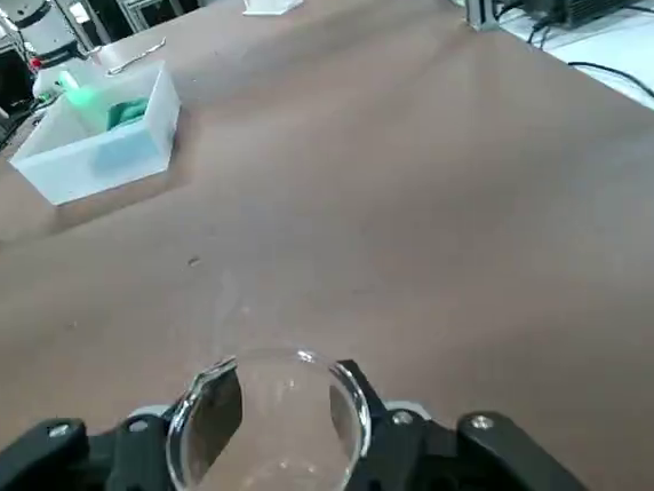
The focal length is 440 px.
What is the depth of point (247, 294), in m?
0.490
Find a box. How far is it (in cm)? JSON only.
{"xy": [72, 158], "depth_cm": 72.9}
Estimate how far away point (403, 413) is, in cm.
10.9
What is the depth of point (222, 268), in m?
0.536
